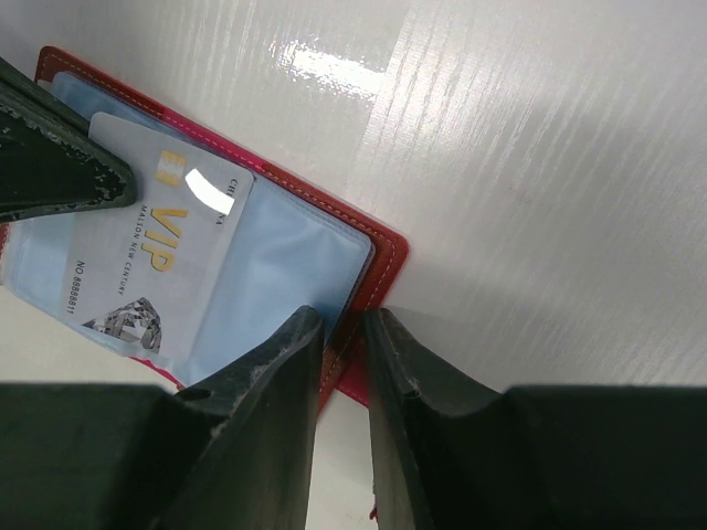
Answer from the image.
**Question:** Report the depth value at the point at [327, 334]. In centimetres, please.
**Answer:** 15.1 cm.

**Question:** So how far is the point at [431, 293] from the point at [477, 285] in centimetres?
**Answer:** 1.5 cm.

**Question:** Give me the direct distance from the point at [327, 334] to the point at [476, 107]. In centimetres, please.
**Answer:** 8.8 cm.

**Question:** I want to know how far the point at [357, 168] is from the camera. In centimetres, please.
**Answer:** 14.0 cm.

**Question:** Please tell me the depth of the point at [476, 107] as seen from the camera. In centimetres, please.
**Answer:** 12.7 cm.

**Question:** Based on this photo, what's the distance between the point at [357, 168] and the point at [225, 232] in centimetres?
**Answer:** 5.2 cm.

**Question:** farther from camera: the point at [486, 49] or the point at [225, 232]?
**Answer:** The point at [225, 232].

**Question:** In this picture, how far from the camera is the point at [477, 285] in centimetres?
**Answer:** 13.9 cm.

